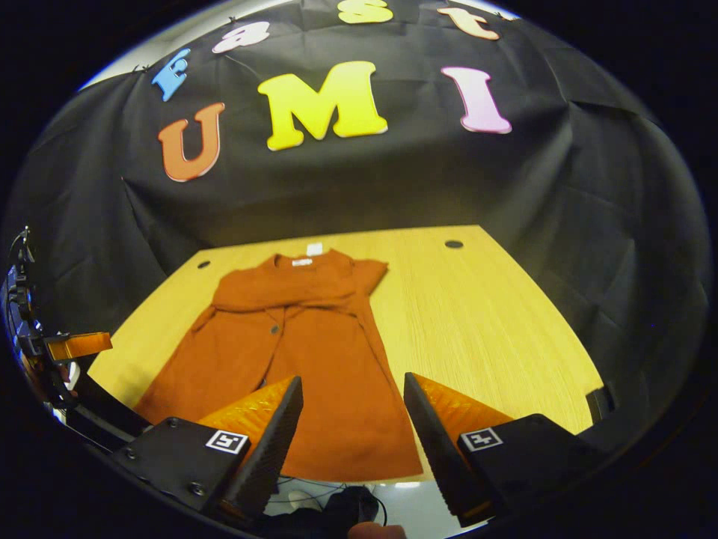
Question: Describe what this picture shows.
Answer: A wide-angle view past two black and orange gripper fingers shows a rust-coloured garment on a light wooden table, with a black cloth behind it bearing colourful letters that read "Fast UMI".

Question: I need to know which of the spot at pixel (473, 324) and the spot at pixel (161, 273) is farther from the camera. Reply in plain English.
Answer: The spot at pixel (161, 273), it's more distant.

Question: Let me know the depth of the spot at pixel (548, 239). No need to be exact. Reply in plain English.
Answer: Estimated at 67 centimeters.

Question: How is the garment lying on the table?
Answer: It is laid out flat with its sleeves folded across the front.

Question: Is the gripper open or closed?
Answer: It is open.

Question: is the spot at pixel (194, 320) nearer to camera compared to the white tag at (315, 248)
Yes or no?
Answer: Yes.

